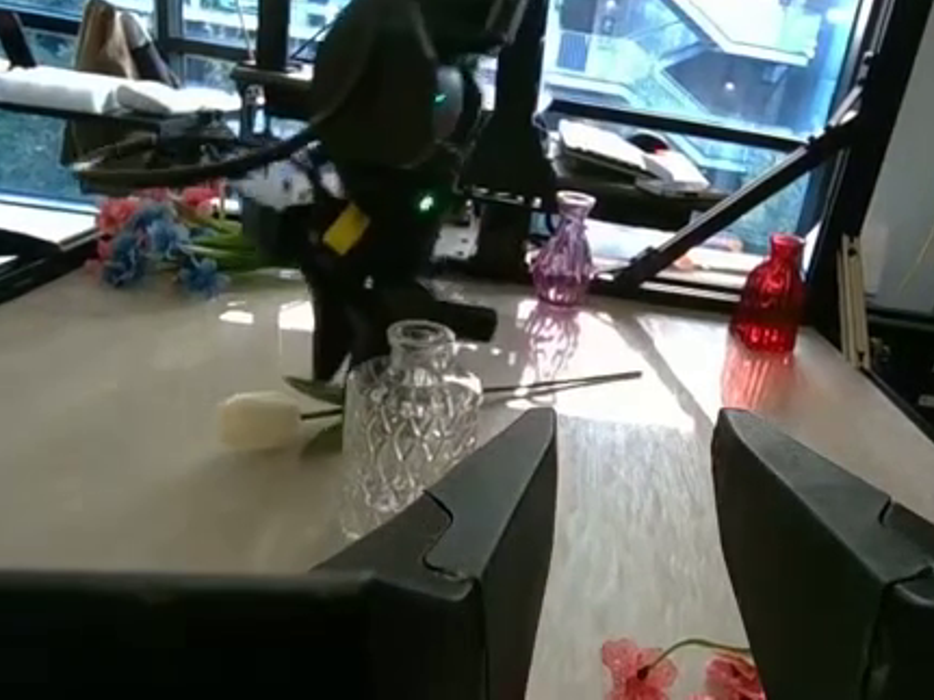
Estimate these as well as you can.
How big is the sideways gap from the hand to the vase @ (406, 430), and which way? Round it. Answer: 0.09 meters to the left or so.
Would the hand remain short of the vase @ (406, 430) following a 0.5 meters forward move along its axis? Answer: No
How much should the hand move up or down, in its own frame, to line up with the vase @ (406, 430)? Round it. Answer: You'd move 0.10 meters down.
